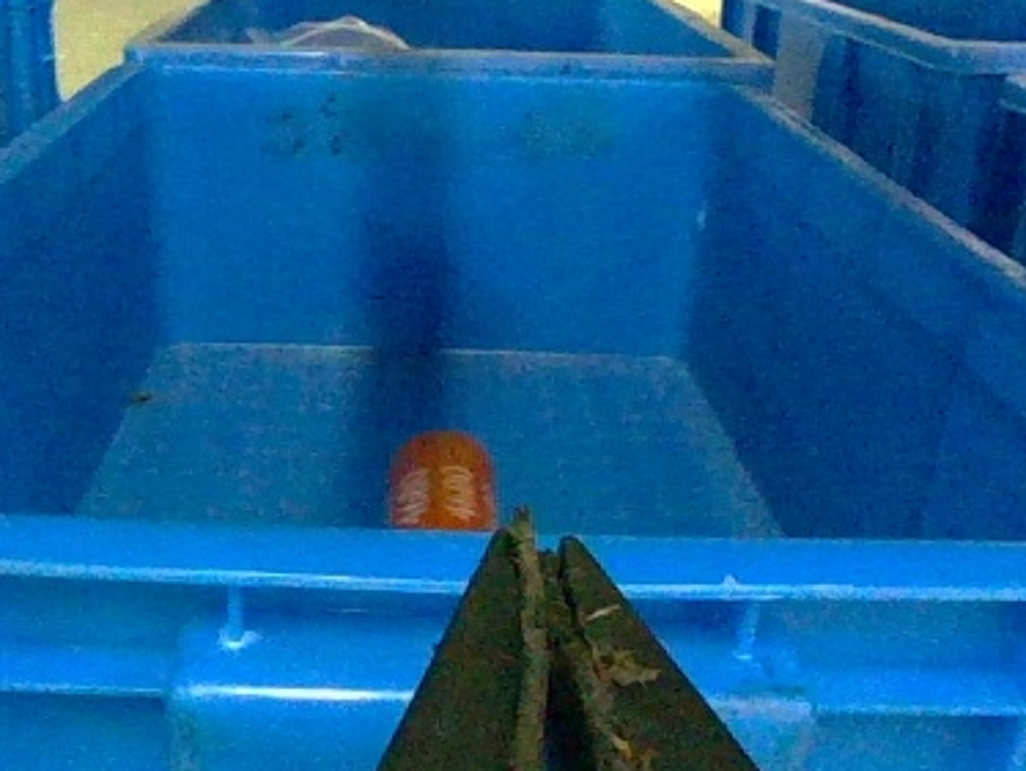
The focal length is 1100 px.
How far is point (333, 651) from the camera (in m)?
0.178
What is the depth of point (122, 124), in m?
0.514
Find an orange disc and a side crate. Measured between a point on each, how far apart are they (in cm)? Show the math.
Orange disc: pixel (440, 481), depth ≈ 44.1 cm
Side crate: pixel (895, 64), depth ≈ 65.9 cm
Offset in the image plane ≈ 35.5 cm
Depth offset = 65.9 − 44.1 = 21.8 cm
Straight-line distance = √(offset in the image plane² + depth offset²) = √(35.5² + 21.8²) = 41.7 cm
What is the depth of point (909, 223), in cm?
35.4
